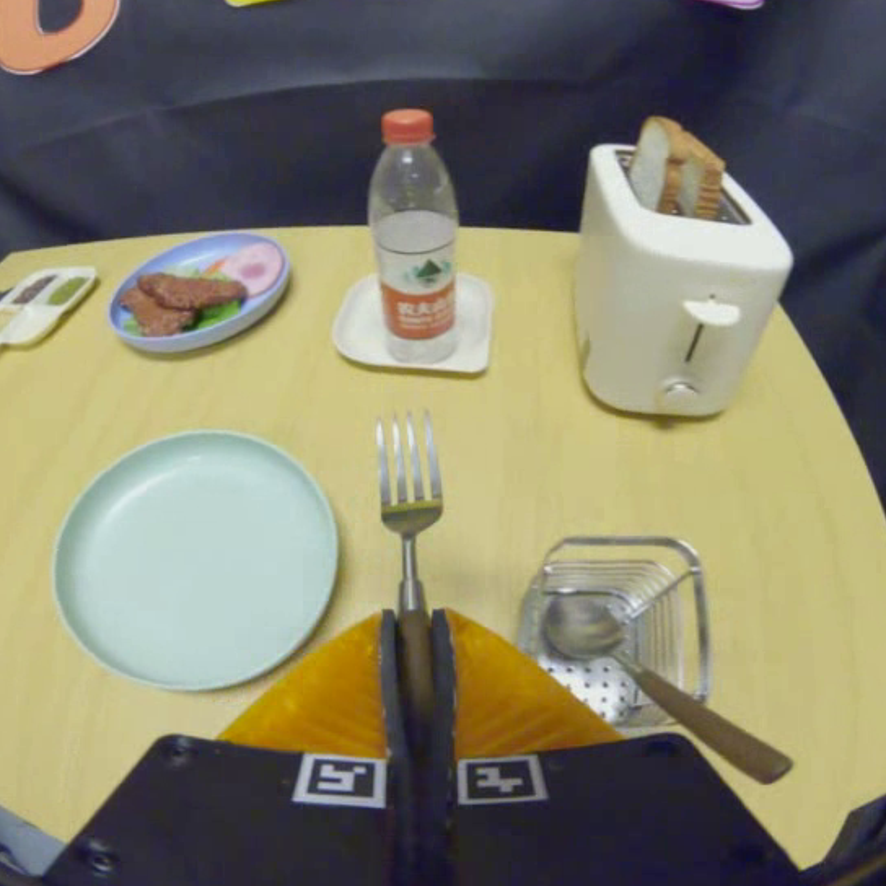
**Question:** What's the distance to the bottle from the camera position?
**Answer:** Roughly 32.0 centimetres

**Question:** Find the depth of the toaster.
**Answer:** Roughly 29.3 centimetres

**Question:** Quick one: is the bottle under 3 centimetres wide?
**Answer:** No

